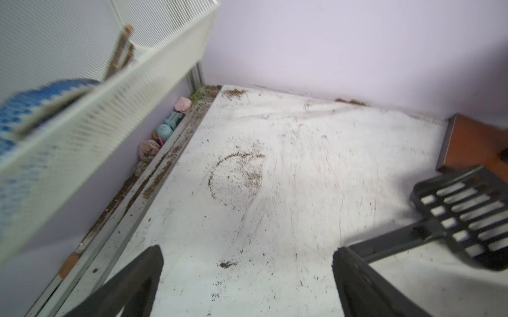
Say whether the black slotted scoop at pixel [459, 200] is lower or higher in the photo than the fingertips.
higher
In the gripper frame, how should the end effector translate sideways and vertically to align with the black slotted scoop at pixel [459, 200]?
28.3 centimetres to the right, then 7.1 centimetres down
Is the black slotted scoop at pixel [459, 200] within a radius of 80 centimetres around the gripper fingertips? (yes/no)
yes
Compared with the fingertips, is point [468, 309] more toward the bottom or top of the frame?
bottom
